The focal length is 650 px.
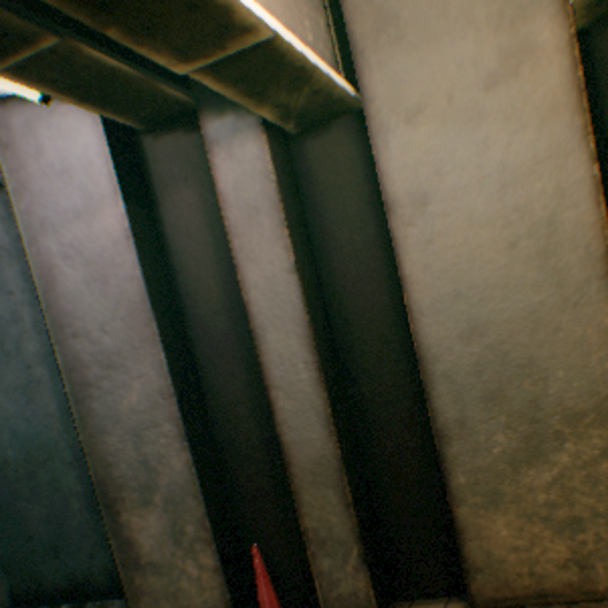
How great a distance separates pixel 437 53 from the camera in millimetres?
4984

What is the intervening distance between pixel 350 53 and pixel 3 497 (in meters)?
6.38

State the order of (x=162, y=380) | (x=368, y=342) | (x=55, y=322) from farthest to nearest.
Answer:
(x=55, y=322) > (x=162, y=380) > (x=368, y=342)

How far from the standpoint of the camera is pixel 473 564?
4.81 m

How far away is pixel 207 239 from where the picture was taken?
622 cm

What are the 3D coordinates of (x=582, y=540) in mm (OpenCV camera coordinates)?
(2126, 1781, 4458)

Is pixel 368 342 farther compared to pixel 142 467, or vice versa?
pixel 142 467

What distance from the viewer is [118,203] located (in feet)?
20.2

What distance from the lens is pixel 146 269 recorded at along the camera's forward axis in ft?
20.1

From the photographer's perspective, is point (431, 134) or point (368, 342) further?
point (368, 342)

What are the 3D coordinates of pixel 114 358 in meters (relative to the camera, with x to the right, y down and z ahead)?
(-1.70, 0.55, 6.23)

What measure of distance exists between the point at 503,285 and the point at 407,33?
1.92m

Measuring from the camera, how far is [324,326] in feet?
18.5

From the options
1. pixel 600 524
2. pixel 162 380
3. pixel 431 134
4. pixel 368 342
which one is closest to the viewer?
pixel 600 524

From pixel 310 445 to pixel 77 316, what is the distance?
2.54 m

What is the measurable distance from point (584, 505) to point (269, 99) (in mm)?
3747

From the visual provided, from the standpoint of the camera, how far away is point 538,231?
4.66 m

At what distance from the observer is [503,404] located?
4.74 m

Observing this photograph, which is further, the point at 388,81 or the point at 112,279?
the point at 112,279

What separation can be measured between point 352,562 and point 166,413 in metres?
2.16

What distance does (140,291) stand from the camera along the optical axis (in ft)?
20.0

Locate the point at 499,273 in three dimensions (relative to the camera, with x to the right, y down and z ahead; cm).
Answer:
(146, -21, 477)

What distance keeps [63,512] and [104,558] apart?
73 centimetres
